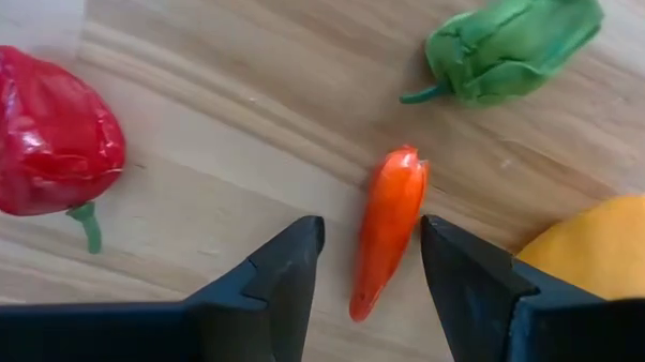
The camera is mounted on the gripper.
Which side of the photo, top or bottom, should a crop start from so that the green pepper at [501, 46] disappears before the small red pepper at [400, 180]?
=> top
If you removed whichever of the green pepper at [501, 46] or the small red pepper at [400, 180] is further right in the image, which would remain?
=> the small red pepper
